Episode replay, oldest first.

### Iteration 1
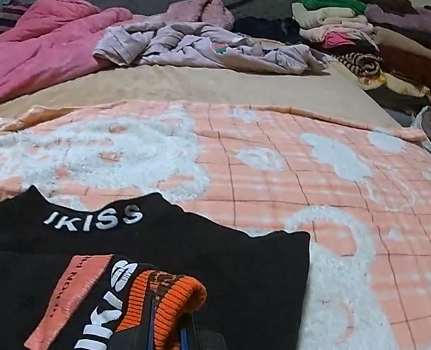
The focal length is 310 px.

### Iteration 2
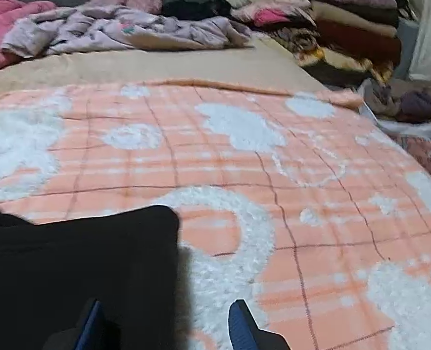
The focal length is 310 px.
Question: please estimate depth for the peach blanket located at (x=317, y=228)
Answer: 21.7 centimeters

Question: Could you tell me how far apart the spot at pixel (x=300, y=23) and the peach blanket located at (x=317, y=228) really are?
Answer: 138.2 centimeters

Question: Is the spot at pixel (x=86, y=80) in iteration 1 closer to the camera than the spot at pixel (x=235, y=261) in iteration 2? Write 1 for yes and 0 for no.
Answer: 0

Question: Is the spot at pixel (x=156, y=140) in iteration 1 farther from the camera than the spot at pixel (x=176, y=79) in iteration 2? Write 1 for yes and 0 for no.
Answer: 0

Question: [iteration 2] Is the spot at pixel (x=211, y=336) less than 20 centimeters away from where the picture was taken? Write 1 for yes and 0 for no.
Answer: 1

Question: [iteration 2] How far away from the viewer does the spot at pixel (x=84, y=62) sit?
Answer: 62.0 centimeters

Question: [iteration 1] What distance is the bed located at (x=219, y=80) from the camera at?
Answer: 73.3 centimeters

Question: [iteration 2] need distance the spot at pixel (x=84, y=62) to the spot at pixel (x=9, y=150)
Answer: 43.2 centimeters

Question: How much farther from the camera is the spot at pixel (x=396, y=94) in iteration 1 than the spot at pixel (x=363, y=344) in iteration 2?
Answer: 117.3 centimeters

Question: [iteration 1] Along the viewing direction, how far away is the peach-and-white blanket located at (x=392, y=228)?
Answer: 29.4 centimeters

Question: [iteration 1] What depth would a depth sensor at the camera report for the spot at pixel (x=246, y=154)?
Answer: 40.2 centimeters

